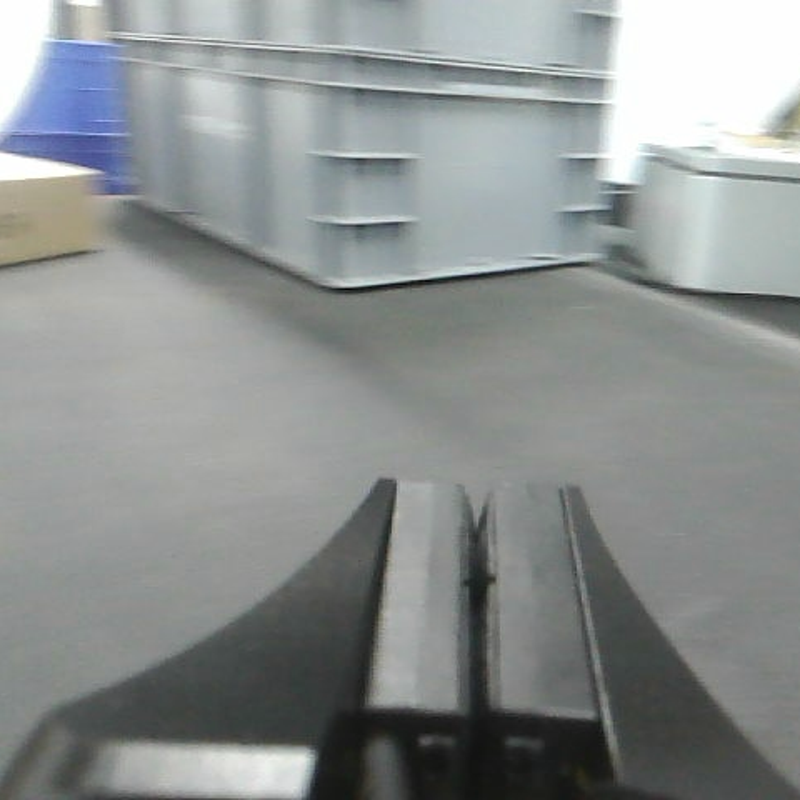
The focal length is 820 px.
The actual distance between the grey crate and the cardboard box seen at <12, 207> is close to 14.1 in.
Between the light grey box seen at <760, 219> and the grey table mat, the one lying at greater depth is the light grey box.
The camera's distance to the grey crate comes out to 31.4 in.
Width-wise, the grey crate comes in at 8.7 in.
